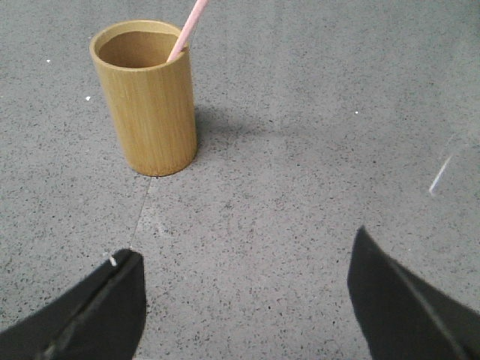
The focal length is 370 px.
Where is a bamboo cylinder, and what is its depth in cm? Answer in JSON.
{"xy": [148, 91], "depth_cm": 30.7}
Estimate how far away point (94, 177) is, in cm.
38.8
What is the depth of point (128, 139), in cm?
35.4
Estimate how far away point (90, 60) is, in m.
0.526
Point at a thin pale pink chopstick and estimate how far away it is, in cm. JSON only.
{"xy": [181, 40], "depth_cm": 30.2}
